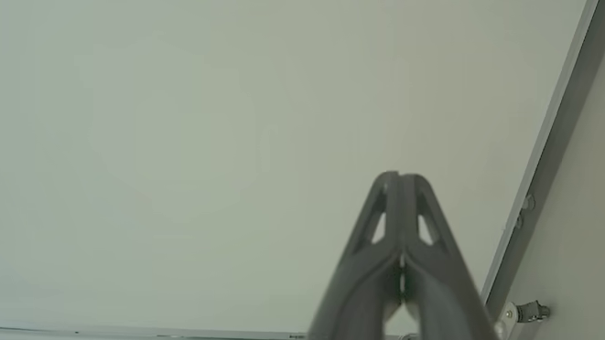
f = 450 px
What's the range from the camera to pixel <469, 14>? Roughly 26.5 inches from the viewpoint.
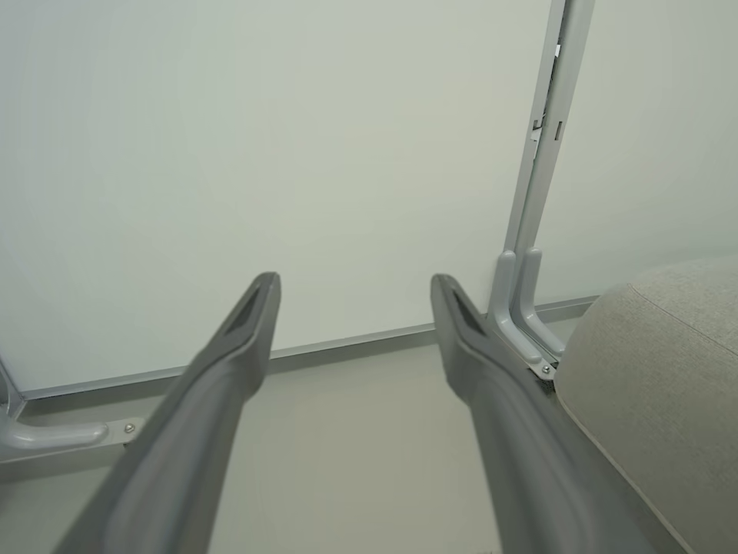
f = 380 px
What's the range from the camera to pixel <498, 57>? Roughly 24.0 inches from the viewpoint.
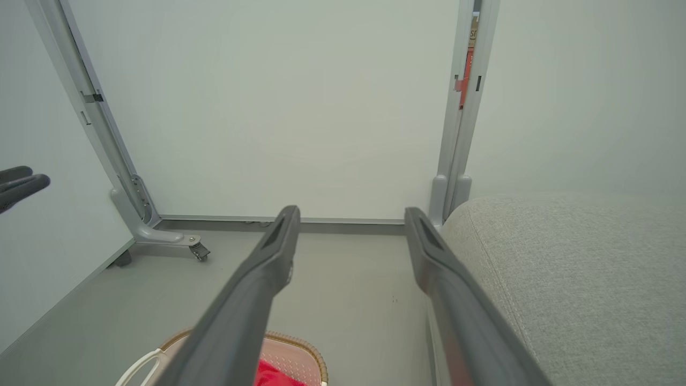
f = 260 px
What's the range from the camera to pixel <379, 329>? Roughly 23.6 inches from the viewpoint.
